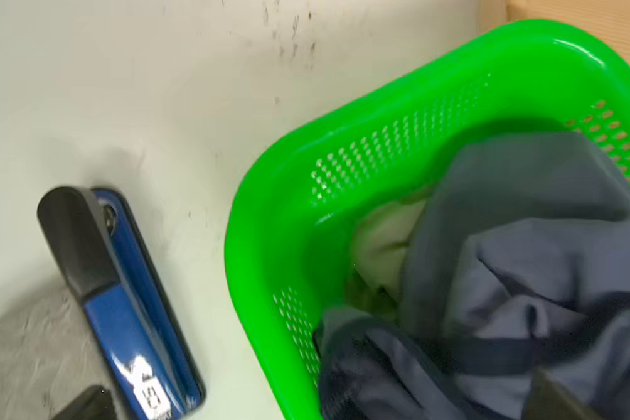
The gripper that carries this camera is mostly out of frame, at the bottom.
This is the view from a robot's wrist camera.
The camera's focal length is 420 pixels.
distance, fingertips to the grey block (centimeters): 22.7
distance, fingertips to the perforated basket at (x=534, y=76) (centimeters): 24.8
